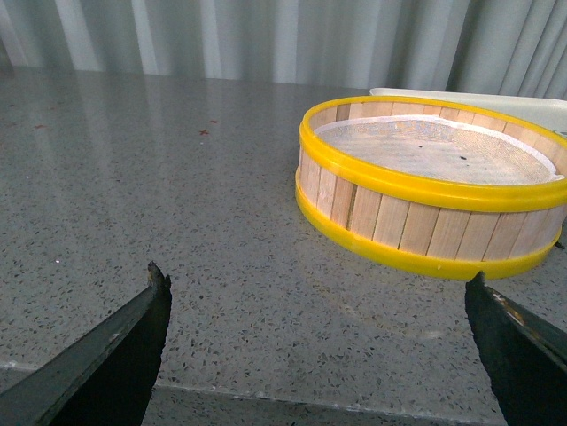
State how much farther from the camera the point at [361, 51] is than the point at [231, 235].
43.6cm.
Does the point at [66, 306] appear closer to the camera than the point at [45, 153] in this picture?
Yes.
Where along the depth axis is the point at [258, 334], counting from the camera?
19.0cm.
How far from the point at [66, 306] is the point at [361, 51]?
68.9cm.
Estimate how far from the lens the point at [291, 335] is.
19.0cm.
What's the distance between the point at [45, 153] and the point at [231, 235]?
25.9cm.
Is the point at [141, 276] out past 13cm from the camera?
Yes.
